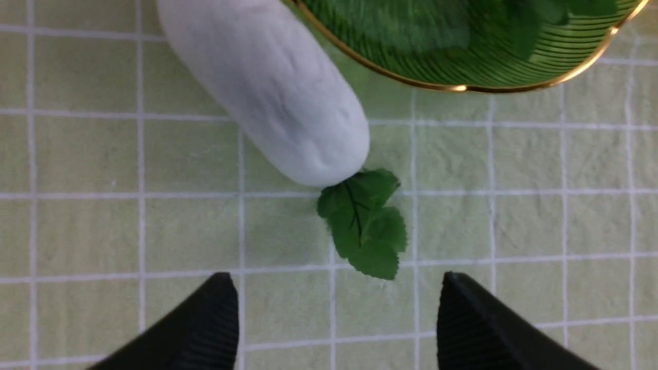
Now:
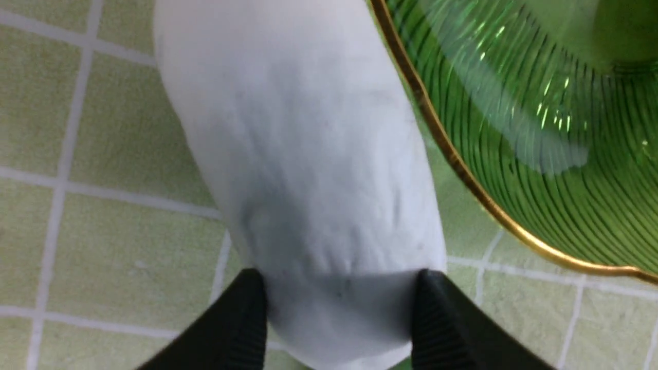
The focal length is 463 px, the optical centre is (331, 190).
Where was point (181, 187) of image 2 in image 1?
[206, 104]
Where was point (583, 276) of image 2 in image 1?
[489, 119]
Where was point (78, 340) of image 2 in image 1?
[167, 209]
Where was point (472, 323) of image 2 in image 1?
on the gripper
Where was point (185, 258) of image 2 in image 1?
[218, 147]
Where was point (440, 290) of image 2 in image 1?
on the gripper
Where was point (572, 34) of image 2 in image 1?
out of view
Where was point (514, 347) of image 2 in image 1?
on the gripper
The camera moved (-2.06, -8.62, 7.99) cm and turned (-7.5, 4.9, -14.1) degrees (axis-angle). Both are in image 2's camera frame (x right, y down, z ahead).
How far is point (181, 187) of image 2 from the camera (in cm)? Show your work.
Match in image 1: (206, 104)
Lens distortion: small
Corrected for the turn = (206, 104) rotated by (7.5, -4.9, 14.1) degrees = (191, 2)
Shift in y = 2 - 187 = -185 px
Pixels from centre = 2 - 190 = -188 px
Depth = (focal length × move down - pixels from centre × move ahead) / shift = (463 × (-8.62) - (-188) × 7.99) / (-185) = (-3991.06 - (-1502.12)) / (-185) = -2488.94 / (-185) = 13.5 cm
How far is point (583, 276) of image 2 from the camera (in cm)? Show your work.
Match in image 1: (489, 119)
Lens distortion: small
Corrected for the turn = (489, 119) rotated by (7.5, -4.9, 14.1) degrees = (469, 95)
Shift in y = 95 - 276 = -181 px
Pixels from centre = 95 - 190 = -95 px
Depth = (focal length × move down - pixels from centre × move ahead) / shift = (463 × (-8.62) - (-95) × 7.99) / (-181) = (-3991.06 - (-759.05)) / (-181) = -3232.01 / (-181) = 17.9 cm
